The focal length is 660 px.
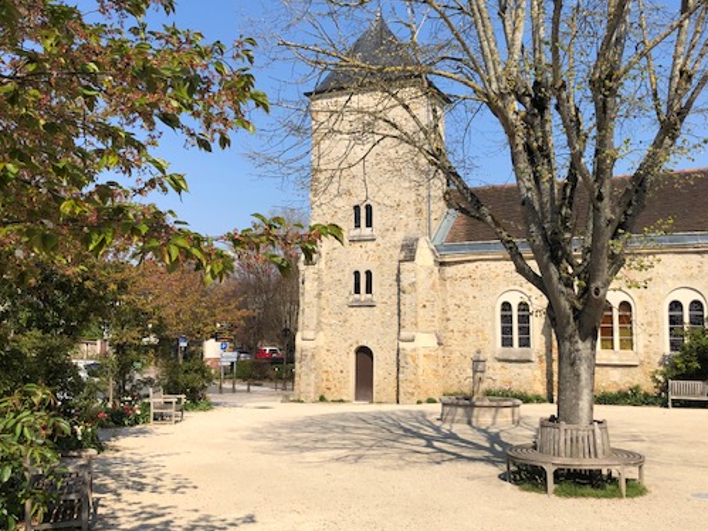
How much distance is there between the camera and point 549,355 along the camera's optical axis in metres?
21.8

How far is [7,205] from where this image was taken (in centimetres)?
286

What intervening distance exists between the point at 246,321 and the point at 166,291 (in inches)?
1079

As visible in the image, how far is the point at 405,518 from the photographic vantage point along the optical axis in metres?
7.29

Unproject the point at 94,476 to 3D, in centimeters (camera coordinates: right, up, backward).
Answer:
(-380, -309, -973)

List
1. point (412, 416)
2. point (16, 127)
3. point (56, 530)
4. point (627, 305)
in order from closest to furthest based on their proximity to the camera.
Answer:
point (16, 127)
point (56, 530)
point (412, 416)
point (627, 305)

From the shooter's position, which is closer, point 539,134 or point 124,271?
point 539,134

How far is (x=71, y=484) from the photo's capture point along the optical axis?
7185mm

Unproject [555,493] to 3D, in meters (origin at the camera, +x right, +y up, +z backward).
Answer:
(2.57, -2.90, -8.45)

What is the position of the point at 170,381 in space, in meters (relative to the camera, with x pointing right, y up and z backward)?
(-5.60, -3.54, -20.28)

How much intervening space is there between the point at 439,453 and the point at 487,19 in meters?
7.23

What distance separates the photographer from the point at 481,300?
2315cm

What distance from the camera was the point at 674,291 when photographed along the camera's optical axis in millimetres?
20707

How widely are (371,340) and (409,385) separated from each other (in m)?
2.21

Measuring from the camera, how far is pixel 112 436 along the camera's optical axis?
1410cm

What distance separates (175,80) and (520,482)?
7.63 metres

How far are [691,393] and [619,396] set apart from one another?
7.27ft

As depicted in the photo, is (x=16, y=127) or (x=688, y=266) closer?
(x=16, y=127)

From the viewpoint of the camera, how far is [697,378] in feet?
63.7

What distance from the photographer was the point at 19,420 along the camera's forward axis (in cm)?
248

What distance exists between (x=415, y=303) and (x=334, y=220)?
15.5 feet

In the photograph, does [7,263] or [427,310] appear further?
[427,310]

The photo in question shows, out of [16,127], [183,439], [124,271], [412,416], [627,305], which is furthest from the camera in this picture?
[627,305]
